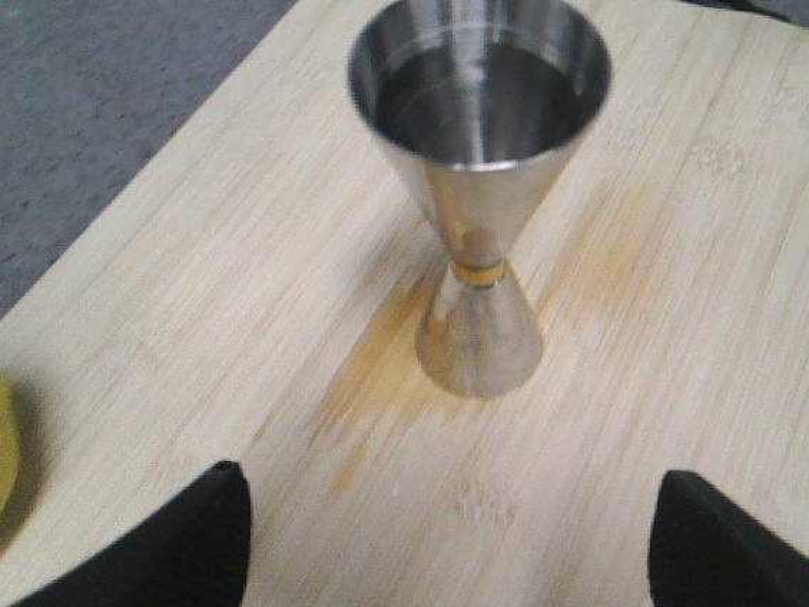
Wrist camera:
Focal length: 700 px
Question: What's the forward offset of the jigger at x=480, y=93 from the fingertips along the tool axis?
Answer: 54 mm

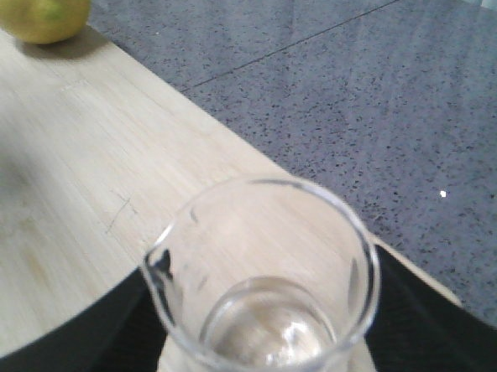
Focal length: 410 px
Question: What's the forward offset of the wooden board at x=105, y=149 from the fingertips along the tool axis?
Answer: 105 mm

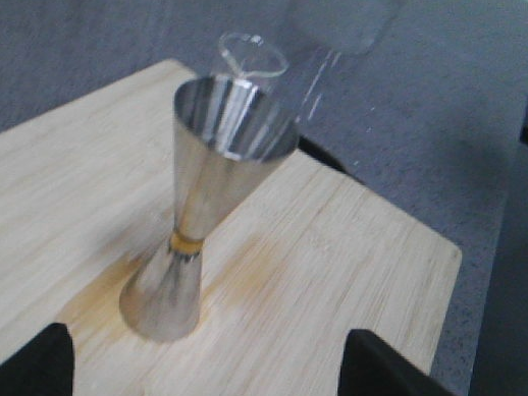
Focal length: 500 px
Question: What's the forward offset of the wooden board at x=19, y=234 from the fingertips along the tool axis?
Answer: 143 mm

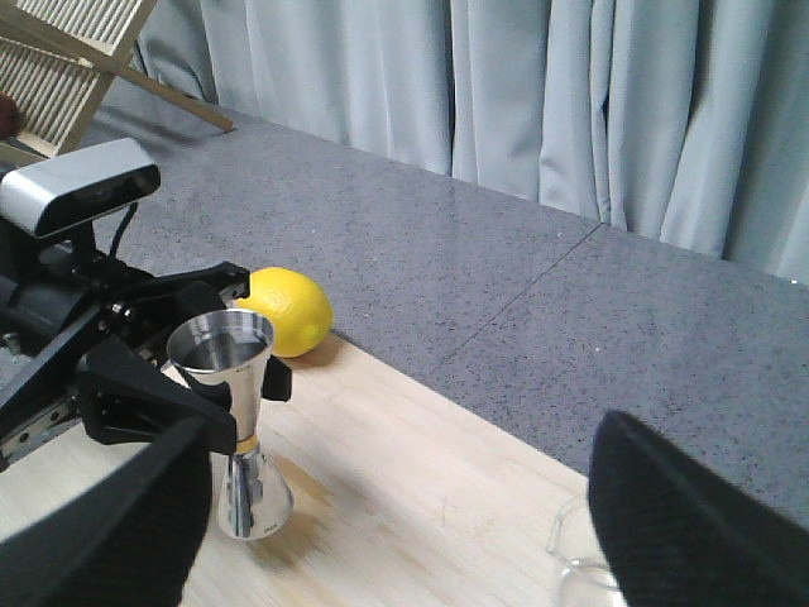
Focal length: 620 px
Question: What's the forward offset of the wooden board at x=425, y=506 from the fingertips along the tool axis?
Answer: 206 mm

